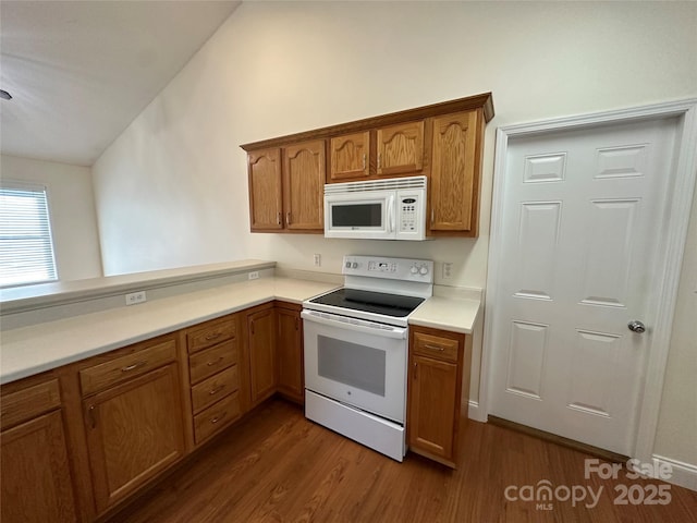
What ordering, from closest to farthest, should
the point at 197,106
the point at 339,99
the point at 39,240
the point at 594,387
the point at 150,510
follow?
1. the point at 150,510
2. the point at 594,387
3. the point at 339,99
4. the point at 197,106
5. the point at 39,240

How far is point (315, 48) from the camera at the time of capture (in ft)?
8.23

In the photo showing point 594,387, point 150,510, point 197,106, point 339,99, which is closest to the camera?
point 150,510

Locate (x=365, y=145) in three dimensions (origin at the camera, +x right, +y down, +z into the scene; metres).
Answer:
(0.12, -0.81, 1.98)

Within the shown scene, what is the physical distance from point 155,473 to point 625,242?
296cm

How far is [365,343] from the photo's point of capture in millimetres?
1800

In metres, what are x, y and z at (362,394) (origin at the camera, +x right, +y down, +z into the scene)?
(0.09, 0.88, 1.87)

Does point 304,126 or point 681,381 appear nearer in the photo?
point 681,381

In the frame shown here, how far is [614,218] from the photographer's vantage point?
5.48 feet

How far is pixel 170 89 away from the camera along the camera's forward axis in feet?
11.6

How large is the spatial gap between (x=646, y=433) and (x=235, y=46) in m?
4.59

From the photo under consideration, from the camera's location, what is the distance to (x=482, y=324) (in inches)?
81.9

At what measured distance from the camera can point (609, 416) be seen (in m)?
1.80

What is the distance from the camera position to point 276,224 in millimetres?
2502

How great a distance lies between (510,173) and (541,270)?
0.69 meters

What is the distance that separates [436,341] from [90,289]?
201 centimetres

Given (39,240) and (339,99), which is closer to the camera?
(339,99)

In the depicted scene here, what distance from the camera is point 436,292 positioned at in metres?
2.17

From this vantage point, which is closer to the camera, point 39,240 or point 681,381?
point 681,381

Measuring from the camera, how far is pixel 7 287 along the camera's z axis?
4.02m

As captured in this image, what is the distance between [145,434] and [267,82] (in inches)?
118

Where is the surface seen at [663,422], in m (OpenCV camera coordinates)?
(1.83, 0.93, 1.64)

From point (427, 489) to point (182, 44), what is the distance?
4561 millimetres
